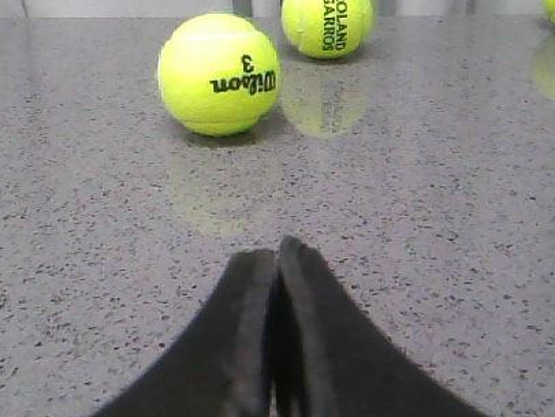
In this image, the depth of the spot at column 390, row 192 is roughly 12.7 in.
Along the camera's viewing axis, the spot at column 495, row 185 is 12.9 in out.
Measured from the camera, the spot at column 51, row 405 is 8.3 in away.
